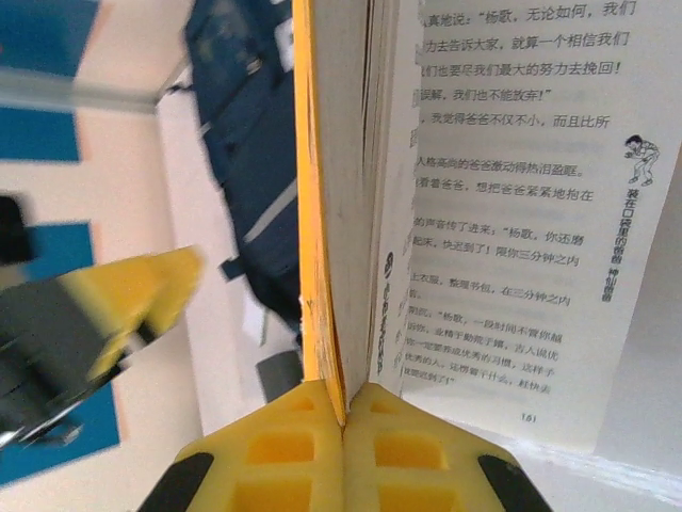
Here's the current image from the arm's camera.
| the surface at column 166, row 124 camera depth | 30.6 in |
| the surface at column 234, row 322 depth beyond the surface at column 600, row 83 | 18.6 in |
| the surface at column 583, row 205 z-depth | 6.8 in |
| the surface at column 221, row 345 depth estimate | 26.9 in |
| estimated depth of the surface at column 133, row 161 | 32.3 in |
